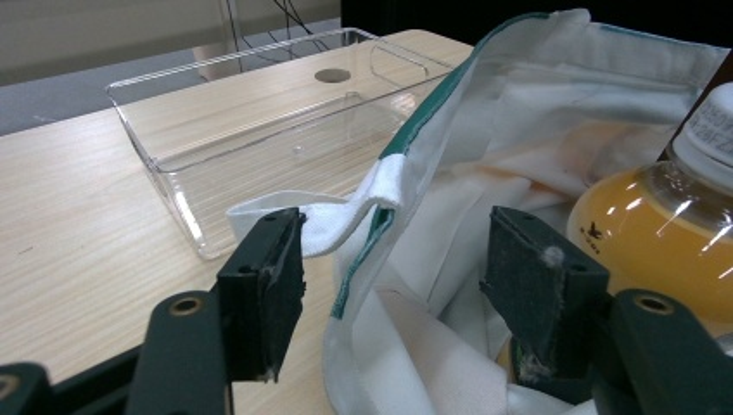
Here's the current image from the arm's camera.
From the camera's viewpoint, the closer of the bottle located at (657, 225) and the point at (44, 118) is the bottle located at (657, 225).
From the camera's viewpoint, the farther of the point at (170, 123) and the point at (63, 251) is the point at (170, 123).
The vector from the bottle located at (657, 225) to the point at (367, 274) has a length of 9 cm.
